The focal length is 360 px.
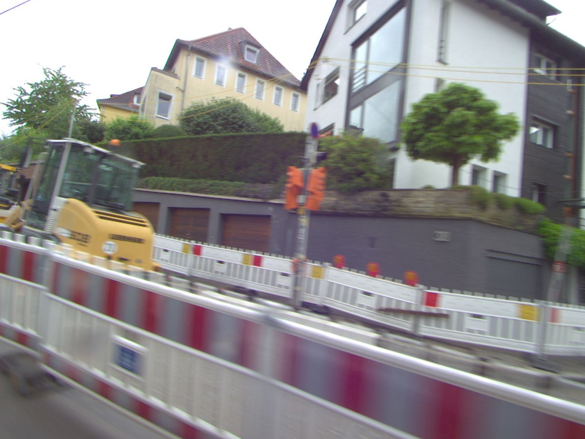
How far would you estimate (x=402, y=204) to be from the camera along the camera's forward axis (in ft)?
30.7

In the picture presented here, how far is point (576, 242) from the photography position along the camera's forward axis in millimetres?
9563

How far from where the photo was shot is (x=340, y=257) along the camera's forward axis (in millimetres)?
9864

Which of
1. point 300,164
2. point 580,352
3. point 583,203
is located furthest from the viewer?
point 583,203

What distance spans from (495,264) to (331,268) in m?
4.06

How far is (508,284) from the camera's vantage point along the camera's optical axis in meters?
9.01

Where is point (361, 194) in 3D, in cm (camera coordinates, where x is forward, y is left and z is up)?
(1001, -193, 67)

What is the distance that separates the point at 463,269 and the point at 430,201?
5.94 ft

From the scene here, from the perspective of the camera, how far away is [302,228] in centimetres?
869

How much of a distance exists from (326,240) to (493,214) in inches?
168

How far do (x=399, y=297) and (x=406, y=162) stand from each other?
5.84m

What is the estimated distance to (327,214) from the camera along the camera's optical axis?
33.5 feet

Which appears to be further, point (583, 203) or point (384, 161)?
point (583, 203)

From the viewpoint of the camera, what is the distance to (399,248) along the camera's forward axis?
29.7ft

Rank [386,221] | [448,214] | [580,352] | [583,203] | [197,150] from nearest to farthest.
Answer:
[580,352]
[448,214]
[386,221]
[197,150]
[583,203]

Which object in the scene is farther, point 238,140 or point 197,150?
point 197,150

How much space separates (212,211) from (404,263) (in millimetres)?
6650

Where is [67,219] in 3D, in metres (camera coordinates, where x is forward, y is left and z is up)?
(5.74, 3.56, 0.00)

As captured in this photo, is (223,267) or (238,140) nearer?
(223,267)

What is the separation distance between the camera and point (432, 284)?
851 centimetres

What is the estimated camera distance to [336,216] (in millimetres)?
10115

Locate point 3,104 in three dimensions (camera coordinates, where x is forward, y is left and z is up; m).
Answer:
(35.28, 27.78, 10.57)

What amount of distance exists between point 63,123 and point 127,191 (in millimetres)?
18821
